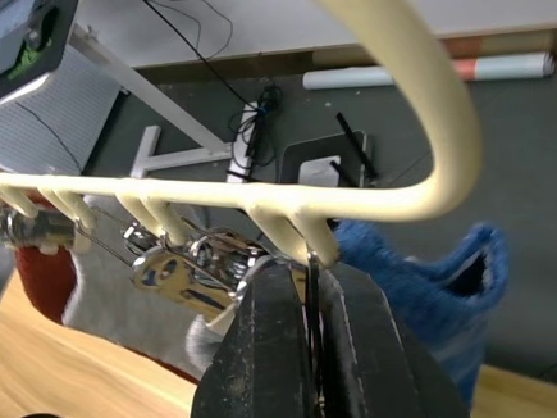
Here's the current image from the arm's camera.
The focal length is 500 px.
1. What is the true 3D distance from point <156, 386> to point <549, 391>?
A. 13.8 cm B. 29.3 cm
B. 29.3 cm
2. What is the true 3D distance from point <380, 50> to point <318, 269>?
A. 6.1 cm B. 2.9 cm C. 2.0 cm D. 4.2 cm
D. 4.2 cm
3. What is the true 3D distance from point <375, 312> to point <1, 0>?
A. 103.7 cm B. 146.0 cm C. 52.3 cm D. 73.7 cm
B. 146.0 cm
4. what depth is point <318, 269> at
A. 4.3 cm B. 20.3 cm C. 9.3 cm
C. 9.3 cm
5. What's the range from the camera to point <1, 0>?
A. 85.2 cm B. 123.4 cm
B. 123.4 cm
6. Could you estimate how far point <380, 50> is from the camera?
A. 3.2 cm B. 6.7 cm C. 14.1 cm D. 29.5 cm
B. 6.7 cm
